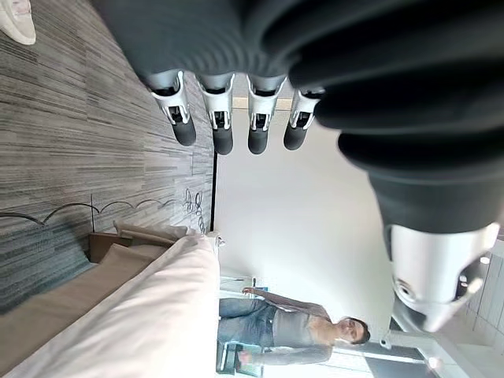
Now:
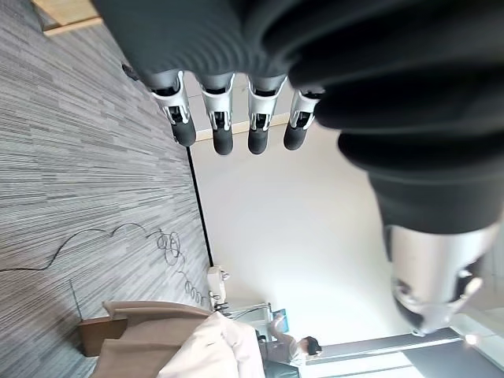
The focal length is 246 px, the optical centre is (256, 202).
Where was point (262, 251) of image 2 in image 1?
[261, 229]
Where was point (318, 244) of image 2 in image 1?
[315, 237]
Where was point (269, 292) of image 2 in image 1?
[259, 269]
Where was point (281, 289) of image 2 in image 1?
[269, 269]
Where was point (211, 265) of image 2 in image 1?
[211, 230]
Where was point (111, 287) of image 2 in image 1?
[122, 214]
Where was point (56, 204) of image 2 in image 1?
[94, 125]
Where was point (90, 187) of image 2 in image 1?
[124, 121]
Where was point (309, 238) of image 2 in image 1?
[309, 229]
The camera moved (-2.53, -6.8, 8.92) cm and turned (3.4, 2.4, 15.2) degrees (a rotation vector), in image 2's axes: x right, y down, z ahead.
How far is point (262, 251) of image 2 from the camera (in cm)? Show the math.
Same point in image 1: (261, 229)
Lens distortion: small
Without the rotation = (261, 229) rotated by (-3.4, -2.4, -15.2) degrees = (260, 243)
Shift in y = 243 - 251 = -8 px, too small to triangulate
Depth ≈ 265.6 cm
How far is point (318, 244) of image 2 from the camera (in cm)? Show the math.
Same point in image 1: (315, 237)
Lens distortion: small
Without the rotation = (315, 237) rotated by (-3.4, -2.4, -15.2) degrees = (314, 236)
Shift in y = 236 - 244 = -8 px, too small to triangulate
Depth ≈ 263.3 cm
